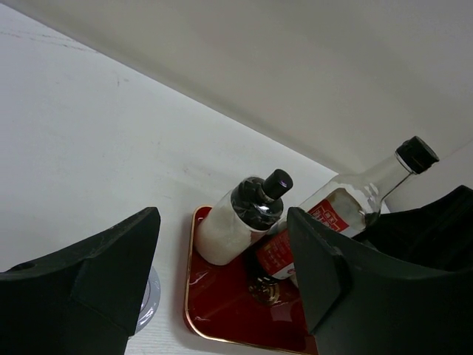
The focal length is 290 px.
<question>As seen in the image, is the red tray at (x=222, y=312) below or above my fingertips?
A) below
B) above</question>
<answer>A) below</answer>
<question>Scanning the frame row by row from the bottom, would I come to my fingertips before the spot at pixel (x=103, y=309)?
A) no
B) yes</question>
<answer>A) no</answer>
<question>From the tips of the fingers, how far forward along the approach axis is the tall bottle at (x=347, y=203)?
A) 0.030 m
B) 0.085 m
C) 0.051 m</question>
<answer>B) 0.085 m</answer>
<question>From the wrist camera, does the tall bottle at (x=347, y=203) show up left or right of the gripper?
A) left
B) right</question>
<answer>B) right</answer>
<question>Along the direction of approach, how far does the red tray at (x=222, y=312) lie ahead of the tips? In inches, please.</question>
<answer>0.4 in.</answer>
